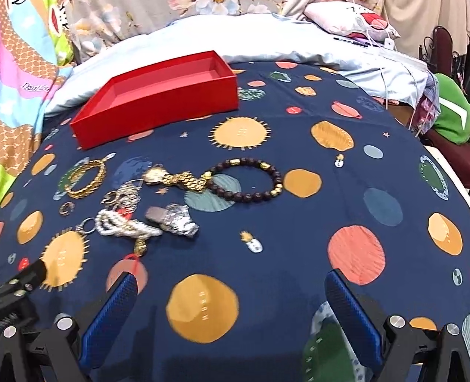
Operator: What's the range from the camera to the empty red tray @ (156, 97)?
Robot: 11 inches.
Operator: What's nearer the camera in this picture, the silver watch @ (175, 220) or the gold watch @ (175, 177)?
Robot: The silver watch is nearer the lens.
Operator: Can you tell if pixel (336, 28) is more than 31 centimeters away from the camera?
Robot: yes
